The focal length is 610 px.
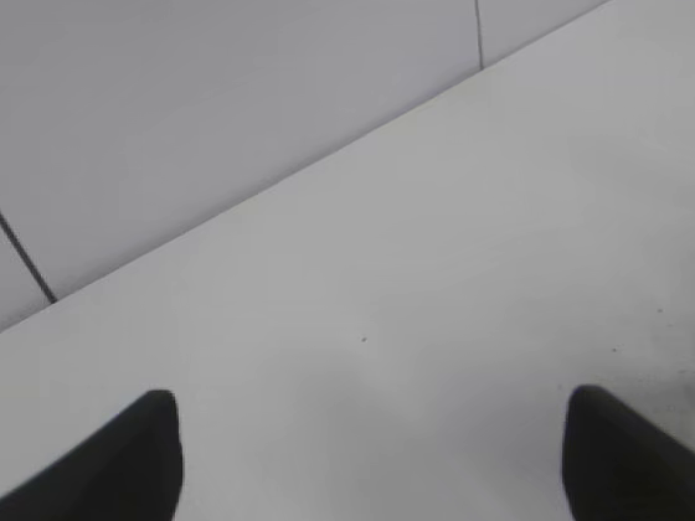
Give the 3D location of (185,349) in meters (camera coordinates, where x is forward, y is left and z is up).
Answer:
(0.326, 0.086, -0.047)

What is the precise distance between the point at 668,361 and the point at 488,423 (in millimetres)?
80

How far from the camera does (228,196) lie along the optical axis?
0.43 metres

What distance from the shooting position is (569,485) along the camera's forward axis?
11.7cm

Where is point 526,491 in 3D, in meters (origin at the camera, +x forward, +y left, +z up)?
(0.224, -0.065, -0.084)

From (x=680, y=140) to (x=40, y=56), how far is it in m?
0.38

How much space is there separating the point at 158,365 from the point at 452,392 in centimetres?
15.4

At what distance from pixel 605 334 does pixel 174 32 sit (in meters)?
0.29

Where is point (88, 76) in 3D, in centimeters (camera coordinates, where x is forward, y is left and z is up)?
(35.2, 14.7, 10.5)

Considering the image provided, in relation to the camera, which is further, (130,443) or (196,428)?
(196,428)

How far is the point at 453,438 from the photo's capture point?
0.813ft

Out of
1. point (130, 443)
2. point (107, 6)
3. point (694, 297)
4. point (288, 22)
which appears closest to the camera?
point (130, 443)

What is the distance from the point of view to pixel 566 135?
41.0 cm

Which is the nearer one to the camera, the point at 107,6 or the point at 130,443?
the point at 130,443

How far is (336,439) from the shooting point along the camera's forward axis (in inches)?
10.23

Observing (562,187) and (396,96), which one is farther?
(396,96)

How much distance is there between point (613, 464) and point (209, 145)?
0.36 metres

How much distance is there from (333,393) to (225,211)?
0.20 m

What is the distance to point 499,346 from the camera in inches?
11.02

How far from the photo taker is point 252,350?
1.030 feet

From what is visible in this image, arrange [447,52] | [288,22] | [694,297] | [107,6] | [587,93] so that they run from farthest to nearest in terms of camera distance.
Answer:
[447,52] → [587,93] → [288,22] → [107,6] → [694,297]

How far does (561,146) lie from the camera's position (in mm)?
402

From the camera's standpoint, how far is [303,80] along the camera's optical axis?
43.1 centimetres
